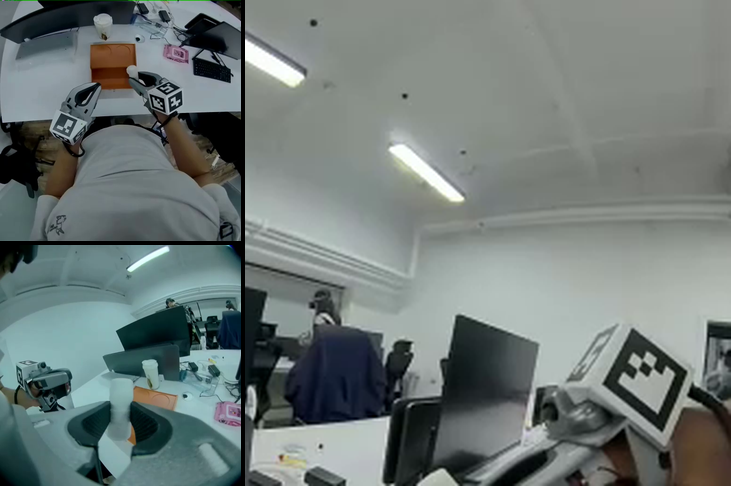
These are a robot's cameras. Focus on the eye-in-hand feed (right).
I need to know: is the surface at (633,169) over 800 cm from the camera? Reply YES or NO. NO
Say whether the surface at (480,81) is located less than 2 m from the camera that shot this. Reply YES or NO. NO
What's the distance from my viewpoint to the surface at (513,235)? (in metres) 4.529 m or so.
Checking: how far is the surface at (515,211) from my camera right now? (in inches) Maybe 179.9 in.
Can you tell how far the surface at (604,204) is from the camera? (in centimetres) Depth: 403.8 cm.
